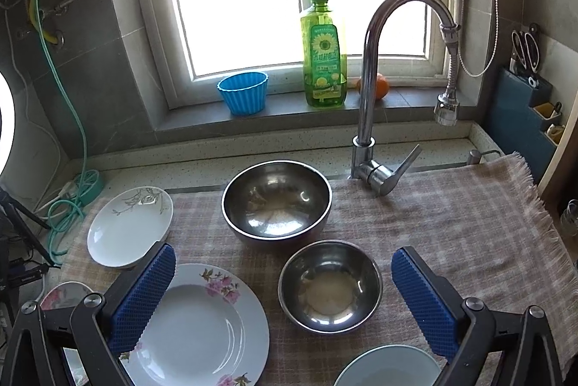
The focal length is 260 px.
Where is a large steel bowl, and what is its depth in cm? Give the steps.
Location: (276, 199)
Edges: (221, 201), (331, 201)
Apparent span = 331 - 221 = 110 px
Physical span ~ 14.5 cm
Distance from the camera = focal length * physical span / apparent span = 260 * 14.5 / 110 = 34.3 cm
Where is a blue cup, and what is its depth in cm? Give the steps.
Location: (242, 92)
Edges: (222, 97), (266, 91)
Apparent span = sqrt((266 - 222)**2 + (97 - 91)**2) = 44 px
Physical span ~ 9.4 cm
Distance from the camera = focal length * physical span / apparent span = 260 * 9.4 / 44 = 55.5 cm
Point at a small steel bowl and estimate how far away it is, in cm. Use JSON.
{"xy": [329, 288], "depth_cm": 28.8}
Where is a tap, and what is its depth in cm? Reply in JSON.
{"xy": [371, 79], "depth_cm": 33.6}
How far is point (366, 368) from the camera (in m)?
0.184
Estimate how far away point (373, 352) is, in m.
0.187
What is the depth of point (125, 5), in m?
0.410
